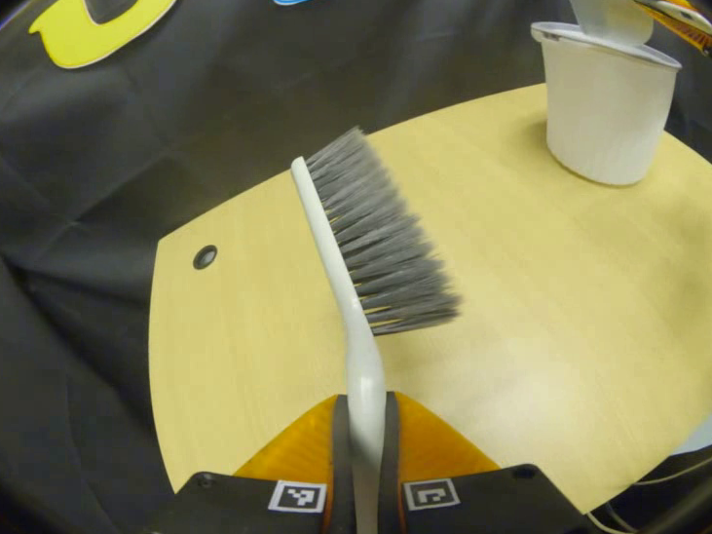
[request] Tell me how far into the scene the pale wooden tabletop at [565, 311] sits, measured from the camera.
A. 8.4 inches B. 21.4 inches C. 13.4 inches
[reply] A.
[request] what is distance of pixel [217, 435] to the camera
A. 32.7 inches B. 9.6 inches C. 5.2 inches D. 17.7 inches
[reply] B.
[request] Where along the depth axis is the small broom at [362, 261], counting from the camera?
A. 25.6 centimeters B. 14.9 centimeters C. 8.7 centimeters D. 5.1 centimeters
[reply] B.
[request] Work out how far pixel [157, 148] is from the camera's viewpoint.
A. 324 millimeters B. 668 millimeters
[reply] A.
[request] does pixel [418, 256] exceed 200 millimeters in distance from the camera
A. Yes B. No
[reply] B.
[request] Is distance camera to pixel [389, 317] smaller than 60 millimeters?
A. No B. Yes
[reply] A.
